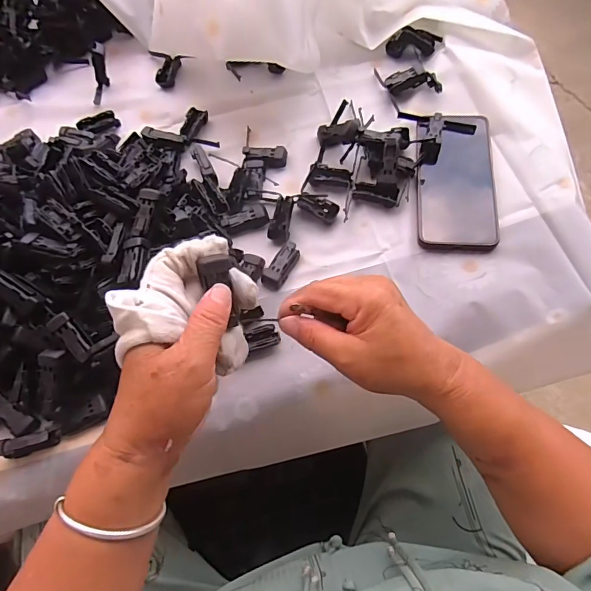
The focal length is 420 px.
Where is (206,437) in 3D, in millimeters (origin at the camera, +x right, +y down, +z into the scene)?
(-77, 125, 369)

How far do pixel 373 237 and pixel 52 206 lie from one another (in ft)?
1.00

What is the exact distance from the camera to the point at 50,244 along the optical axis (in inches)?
15.23

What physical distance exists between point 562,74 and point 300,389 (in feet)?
4.47

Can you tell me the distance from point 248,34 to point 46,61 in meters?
0.30

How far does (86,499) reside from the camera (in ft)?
0.78

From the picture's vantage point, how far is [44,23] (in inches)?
21.36

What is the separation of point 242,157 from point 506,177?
0.28 m

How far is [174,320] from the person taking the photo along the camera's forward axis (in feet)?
0.83

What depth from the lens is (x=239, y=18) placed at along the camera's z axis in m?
0.43

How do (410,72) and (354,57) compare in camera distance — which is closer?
(410,72)

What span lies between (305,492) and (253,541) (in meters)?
0.08

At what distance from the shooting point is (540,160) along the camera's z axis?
431 mm

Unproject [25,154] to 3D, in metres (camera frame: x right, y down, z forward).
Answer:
(-0.285, -0.149, 0.459)

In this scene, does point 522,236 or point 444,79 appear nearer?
point 522,236

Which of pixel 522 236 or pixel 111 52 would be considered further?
pixel 111 52

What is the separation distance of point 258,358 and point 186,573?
0.792ft

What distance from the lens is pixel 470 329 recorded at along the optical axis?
377mm

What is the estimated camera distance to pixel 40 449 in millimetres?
367

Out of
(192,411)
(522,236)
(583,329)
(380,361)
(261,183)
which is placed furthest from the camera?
(261,183)

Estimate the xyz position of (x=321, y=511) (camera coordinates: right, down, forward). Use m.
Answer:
(0.031, 0.247, 0.474)

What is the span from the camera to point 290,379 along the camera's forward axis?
0.38 metres

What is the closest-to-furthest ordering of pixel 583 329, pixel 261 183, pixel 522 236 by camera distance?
1. pixel 583 329
2. pixel 522 236
3. pixel 261 183
